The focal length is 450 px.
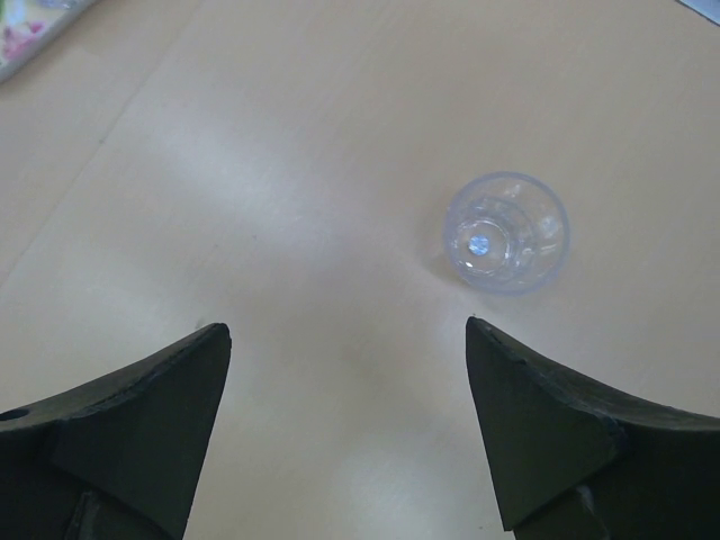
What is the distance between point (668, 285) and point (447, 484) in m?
0.194

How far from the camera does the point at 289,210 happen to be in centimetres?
30.6

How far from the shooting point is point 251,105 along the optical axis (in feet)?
1.021

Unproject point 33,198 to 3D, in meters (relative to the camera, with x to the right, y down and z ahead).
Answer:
(-0.239, -0.054, 0.320)

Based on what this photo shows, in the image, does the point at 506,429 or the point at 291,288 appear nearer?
the point at 506,429

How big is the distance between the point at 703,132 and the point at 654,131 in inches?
1.22

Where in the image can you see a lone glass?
(505, 233)

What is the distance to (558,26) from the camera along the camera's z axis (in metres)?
0.298

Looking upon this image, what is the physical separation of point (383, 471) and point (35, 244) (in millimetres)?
294

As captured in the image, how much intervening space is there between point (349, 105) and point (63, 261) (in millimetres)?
232

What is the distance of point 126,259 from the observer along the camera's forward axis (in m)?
0.313

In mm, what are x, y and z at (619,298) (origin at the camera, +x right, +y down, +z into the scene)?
(167, 16, 287)

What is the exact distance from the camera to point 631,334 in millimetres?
285

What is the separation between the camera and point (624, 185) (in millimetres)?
290

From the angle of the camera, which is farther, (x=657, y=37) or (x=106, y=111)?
(x=106, y=111)

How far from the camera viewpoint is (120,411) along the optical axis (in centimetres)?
8.1

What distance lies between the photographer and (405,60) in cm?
30.5
